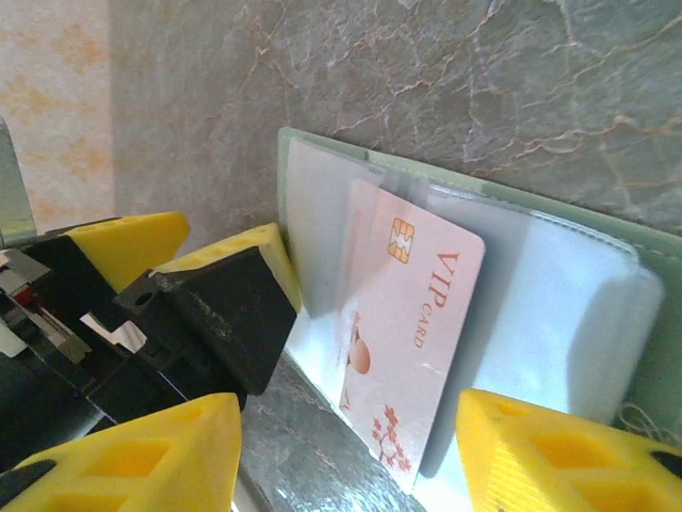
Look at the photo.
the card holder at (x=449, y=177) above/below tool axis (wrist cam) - up: 4.0 centimeters
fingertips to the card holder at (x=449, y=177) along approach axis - 4.7 centimeters
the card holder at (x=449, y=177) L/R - right
